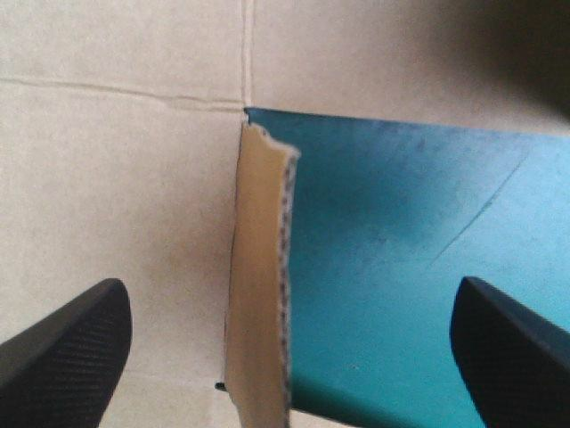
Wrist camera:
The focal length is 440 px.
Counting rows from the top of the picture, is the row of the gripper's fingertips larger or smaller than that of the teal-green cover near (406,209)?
larger
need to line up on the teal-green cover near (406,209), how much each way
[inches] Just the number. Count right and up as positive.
[1.6, 0.6]
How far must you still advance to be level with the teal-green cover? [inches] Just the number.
1.4
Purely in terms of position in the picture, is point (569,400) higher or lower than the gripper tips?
lower
